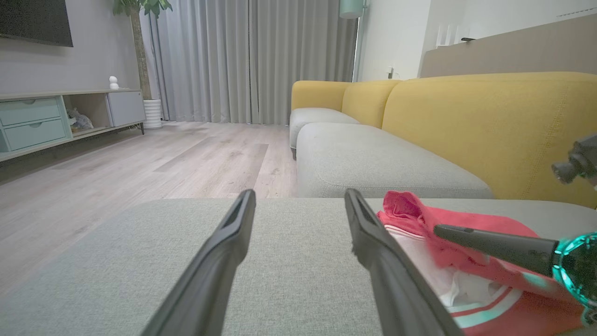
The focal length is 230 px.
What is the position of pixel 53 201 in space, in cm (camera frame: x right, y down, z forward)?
(-125.9, 12.0, 110.6)

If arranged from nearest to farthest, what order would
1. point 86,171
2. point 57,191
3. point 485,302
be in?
point 485,302 → point 57,191 → point 86,171

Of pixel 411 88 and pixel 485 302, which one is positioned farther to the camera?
pixel 411 88

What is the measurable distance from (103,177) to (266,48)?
276.3cm

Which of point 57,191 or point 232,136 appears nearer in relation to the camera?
point 57,191

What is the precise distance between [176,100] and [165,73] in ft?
1.299

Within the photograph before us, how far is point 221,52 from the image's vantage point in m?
3.266

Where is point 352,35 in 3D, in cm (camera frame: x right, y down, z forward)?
(79.0, -206.9, 325.6)

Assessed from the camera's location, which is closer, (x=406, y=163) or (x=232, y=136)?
(x=406, y=163)

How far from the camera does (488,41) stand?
109.4 centimetres

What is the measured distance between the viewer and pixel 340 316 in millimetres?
208

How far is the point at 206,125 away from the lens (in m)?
3.299

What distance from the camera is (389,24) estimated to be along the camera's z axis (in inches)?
87.07

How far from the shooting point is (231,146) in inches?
88.13

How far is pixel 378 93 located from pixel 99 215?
1.834 m

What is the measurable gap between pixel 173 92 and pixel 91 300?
3.910 meters

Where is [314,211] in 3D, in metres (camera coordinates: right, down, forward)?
(0.028, 0.058, 0.396)

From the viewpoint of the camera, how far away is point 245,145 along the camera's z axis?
2.296 metres

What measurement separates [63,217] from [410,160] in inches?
58.28

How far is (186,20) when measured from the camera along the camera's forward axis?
10.169ft

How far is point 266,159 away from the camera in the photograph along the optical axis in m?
1.908

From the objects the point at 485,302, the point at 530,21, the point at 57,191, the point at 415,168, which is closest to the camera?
the point at 485,302

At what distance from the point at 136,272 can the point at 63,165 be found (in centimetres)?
200.9
